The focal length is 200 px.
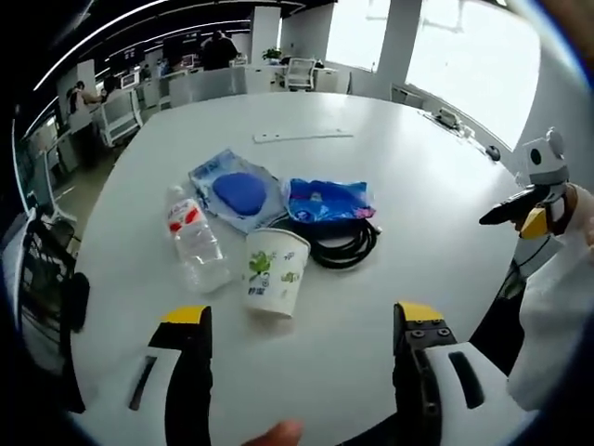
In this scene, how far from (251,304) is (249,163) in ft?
0.900

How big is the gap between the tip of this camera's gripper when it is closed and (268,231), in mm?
90

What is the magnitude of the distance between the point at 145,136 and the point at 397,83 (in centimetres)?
302.8

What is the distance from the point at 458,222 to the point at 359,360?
0.364m

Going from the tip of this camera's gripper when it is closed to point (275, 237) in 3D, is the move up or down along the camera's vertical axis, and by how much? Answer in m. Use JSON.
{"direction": "up", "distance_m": 0.034}

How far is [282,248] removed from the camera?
0.622ft

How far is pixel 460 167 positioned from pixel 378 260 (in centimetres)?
65.0

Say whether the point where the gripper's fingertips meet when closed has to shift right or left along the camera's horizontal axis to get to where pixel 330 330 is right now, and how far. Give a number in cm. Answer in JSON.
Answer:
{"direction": "right", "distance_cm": 3.4}

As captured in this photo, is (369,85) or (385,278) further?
(369,85)

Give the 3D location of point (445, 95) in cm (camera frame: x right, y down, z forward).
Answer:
(177.4, -155.0, 155.4)

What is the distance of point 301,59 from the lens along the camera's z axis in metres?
2.347

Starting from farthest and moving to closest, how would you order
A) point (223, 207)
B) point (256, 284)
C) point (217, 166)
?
point (217, 166)
point (223, 207)
point (256, 284)

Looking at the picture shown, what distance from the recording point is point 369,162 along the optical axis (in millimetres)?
445

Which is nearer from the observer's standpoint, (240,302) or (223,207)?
(240,302)

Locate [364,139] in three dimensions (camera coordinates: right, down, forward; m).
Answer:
(0.185, -0.243, 0.536)

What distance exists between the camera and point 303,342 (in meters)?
0.183

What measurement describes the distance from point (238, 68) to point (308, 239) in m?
1.062

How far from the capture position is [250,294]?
166 mm

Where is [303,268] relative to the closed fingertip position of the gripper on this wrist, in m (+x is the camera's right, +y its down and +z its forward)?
(0.003, -0.001, 0.076)

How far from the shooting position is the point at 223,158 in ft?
1.150

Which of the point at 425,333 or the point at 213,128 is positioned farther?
the point at 213,128

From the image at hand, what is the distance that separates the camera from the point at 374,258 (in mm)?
263

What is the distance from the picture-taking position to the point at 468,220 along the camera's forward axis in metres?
0.350

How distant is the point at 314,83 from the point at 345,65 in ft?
2.932

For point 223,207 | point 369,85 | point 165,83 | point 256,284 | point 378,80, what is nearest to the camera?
point 256,284

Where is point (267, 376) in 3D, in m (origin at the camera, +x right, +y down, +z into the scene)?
(-0.036, 0.160, 0.152)

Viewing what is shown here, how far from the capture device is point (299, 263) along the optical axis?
19.3 cm
